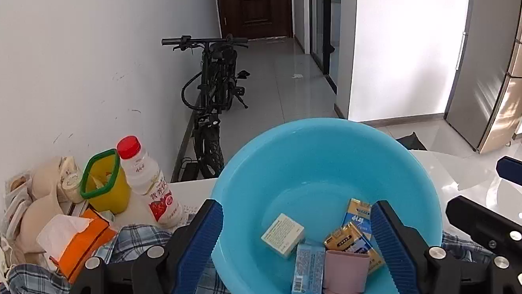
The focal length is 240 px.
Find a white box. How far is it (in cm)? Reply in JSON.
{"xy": [283, 235], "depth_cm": 33.0}
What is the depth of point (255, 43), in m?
3.760
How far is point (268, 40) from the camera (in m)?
3.915
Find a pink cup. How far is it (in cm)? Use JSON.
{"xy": [345, 274], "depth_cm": 29.0}
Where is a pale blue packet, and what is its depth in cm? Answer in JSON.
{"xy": [308, 270], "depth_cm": 30.5}
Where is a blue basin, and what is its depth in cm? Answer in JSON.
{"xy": [325, 172], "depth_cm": 42.4}
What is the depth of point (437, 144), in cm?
168.5
